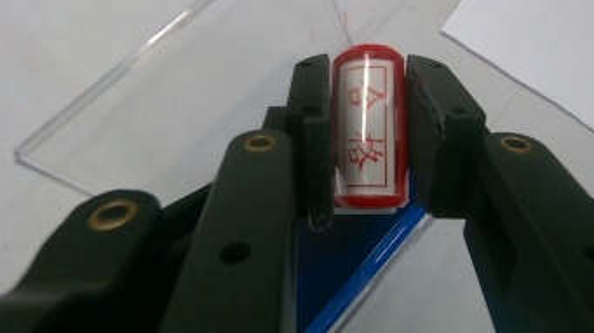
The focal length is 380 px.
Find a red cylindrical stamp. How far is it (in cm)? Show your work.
Position in the image: (368, 96)
Endpoints: (370, 44), (370, 208)
Span in pixels = 208 - 44 = 164 px
True span: about 4.6 cm
Distance from the camera = focal length * true span / span in pixels = 380 * 4.6 / 164 = 10.7 cm
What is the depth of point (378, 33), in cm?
24.0
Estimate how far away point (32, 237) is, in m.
0.205
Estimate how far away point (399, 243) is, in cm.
18.4
